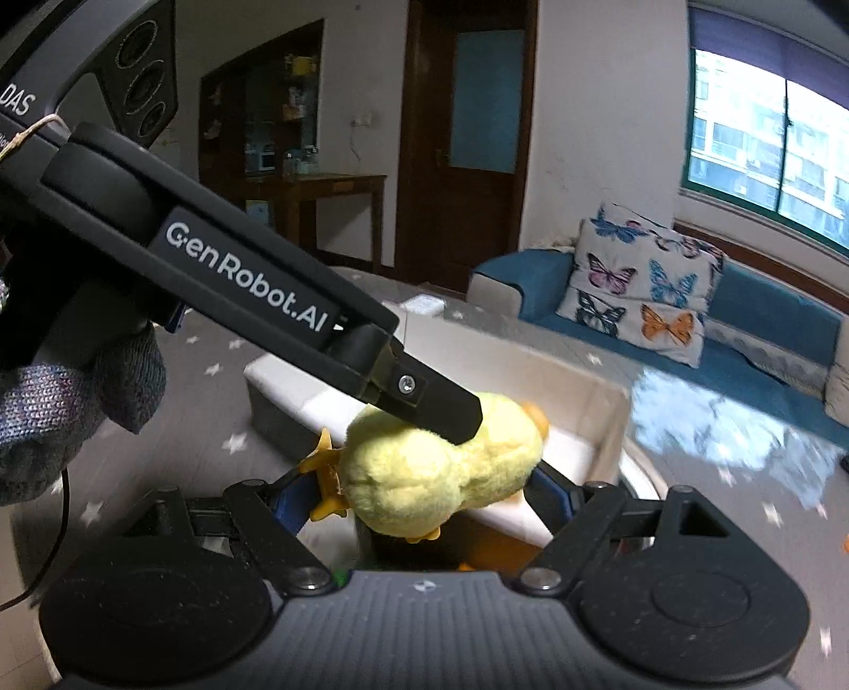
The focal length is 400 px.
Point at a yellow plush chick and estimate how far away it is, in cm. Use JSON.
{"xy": [405, 480], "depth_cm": 10.9}
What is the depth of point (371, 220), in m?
2.510
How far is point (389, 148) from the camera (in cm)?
222.0
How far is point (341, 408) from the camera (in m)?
0.376
